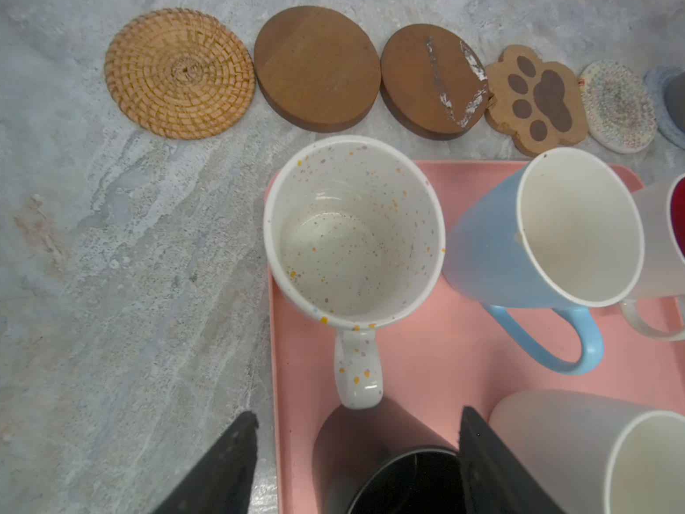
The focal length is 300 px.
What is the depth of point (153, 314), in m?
0.201
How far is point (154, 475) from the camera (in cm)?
18.5
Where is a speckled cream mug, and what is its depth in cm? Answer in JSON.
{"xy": [352, 216], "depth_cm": 22.8}
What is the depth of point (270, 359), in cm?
21.1
